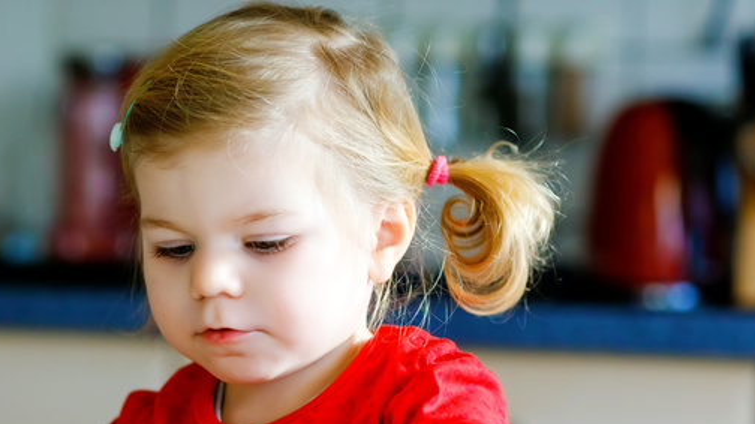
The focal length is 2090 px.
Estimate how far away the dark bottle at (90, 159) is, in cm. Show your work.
Edges: (103, 60), (90, 262)
True span ≈ 20.2 cm
Span in pixels = √((103 - 90)² + (262 - 60)²) = 202 px
Distance from the camera = focal length · true span / span in pixels = 2090 · 20.2 / 202 = 209.0 cm
